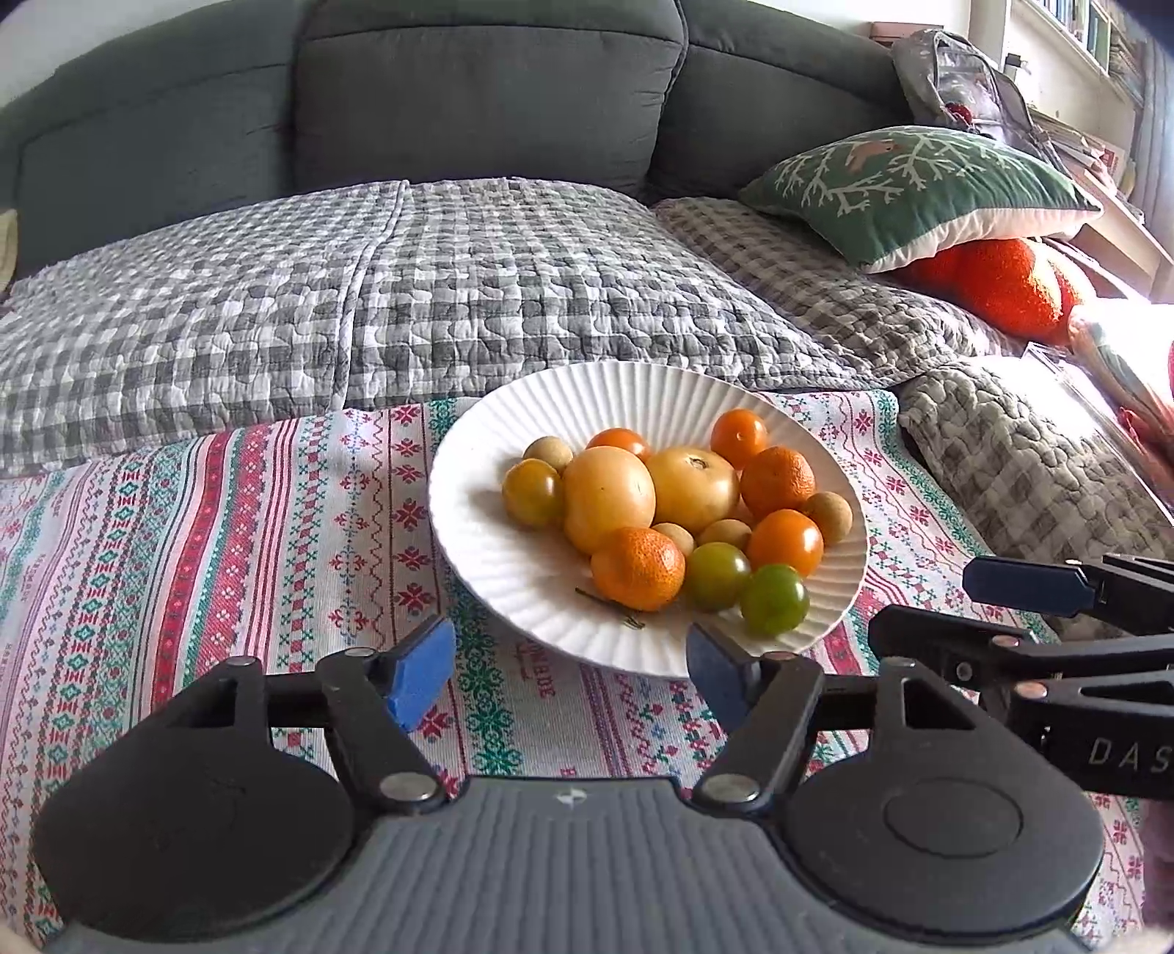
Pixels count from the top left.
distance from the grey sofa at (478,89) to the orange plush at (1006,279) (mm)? About 720mm.
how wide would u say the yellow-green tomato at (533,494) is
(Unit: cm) It's about 2.7cm across.
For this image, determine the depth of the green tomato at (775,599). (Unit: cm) That's 19.5cm.
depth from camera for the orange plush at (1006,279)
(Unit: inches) It's about 16.3in away.
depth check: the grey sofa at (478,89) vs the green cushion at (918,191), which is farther The grey sofa is further away.
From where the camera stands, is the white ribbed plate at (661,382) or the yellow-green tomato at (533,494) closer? The yellow-green tomato, it seems.
